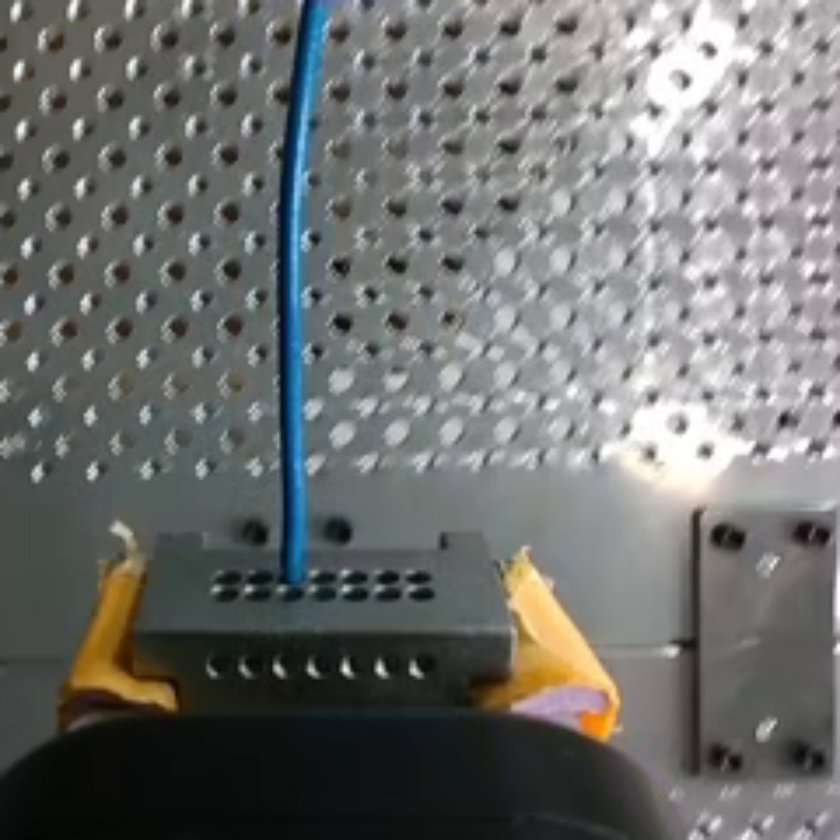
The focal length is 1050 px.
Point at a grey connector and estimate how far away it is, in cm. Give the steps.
Position in the image: (323, 614)
Endpoints: (138, 621), (509, 621)
Apparent size = 509 - 138 = 371 px
True size ≈ 4.3 cm
Distance = focal length * true size / apparent size = 1050 * 4.3 / 371 = 12.2 cm
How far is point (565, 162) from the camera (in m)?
0.37
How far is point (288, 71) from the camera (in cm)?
37.0
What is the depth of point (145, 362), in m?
0.38
